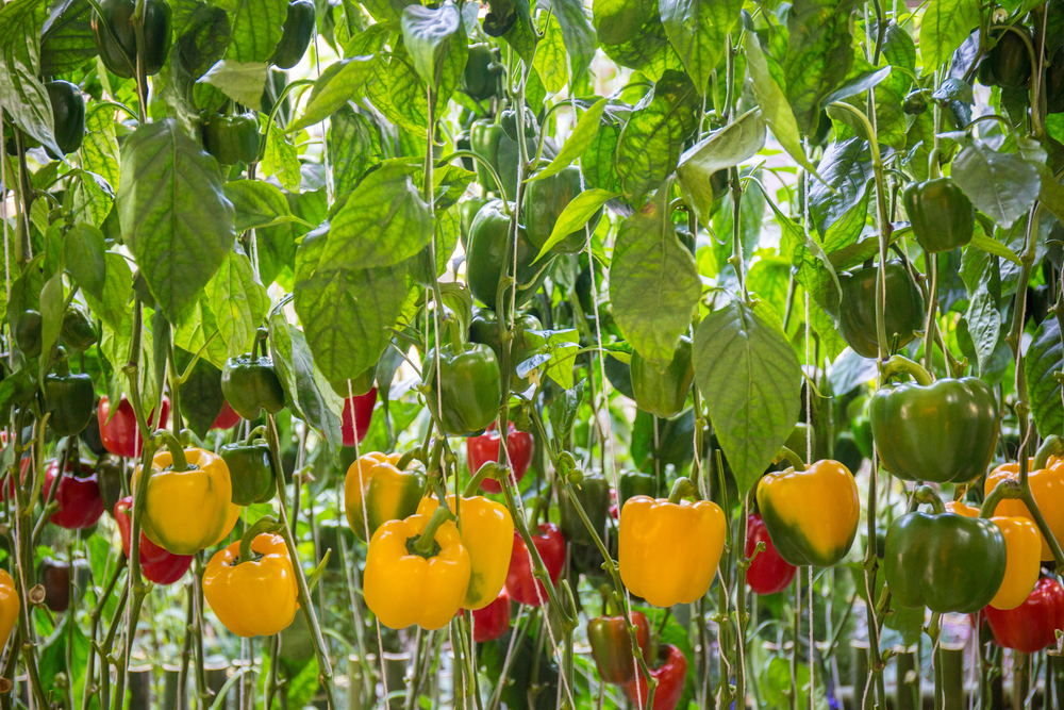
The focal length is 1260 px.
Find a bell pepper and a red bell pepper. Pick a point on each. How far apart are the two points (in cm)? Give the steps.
Bell pepper: at (933, 425), depth ≈ 84.4 cm
Red bell pepper: at (150, 551), depth ≈ 111.3 cm
Difference across the image ≈ 62.2 cm
Depth difference = 111.3 − 84.4 = 26.9 cm
Straight-line distance = √(difference across the image² + depth difference²) = √(62.2² + 26.9²) = 67.8 cm
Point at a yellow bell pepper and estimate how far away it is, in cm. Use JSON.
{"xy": [670, 546], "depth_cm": 93.8}
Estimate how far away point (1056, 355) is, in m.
1.102
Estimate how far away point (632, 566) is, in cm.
96.4
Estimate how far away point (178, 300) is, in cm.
78.8
